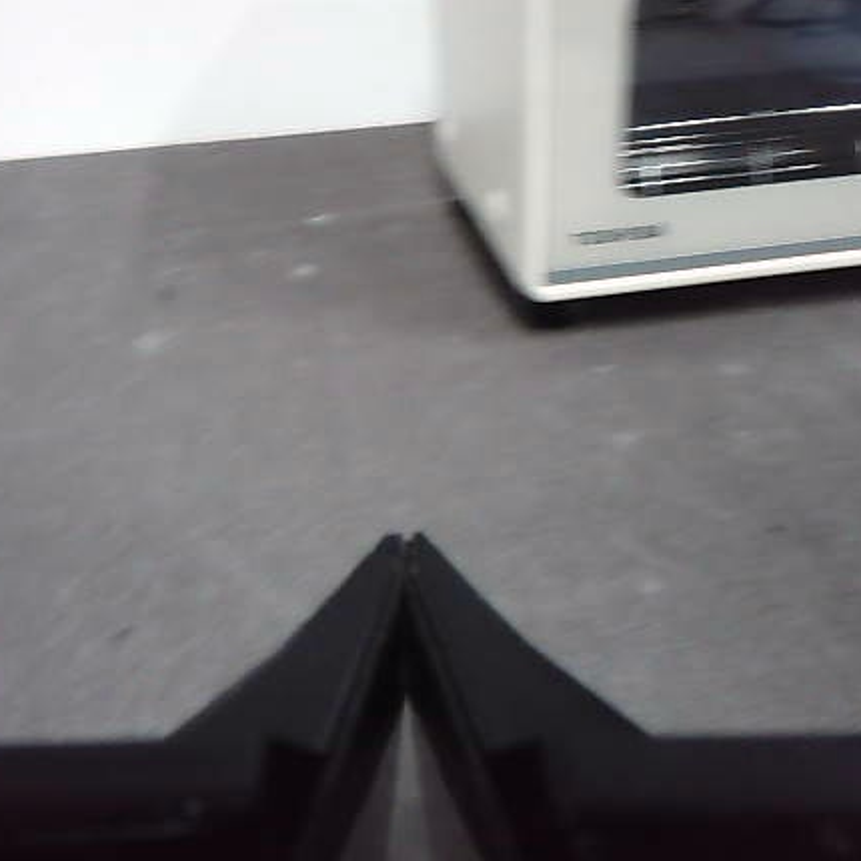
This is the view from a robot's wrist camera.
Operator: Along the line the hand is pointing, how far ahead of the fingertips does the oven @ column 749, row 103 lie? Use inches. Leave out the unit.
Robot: 11.2
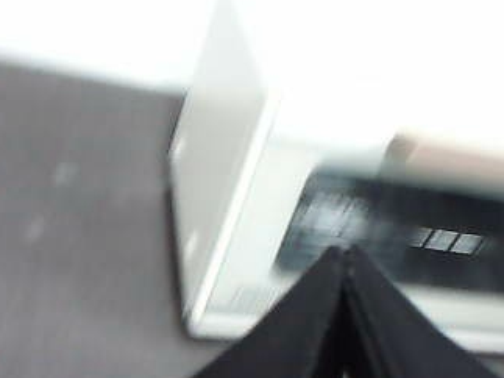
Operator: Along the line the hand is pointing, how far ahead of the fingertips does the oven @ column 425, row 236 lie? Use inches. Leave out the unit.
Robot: 12.2
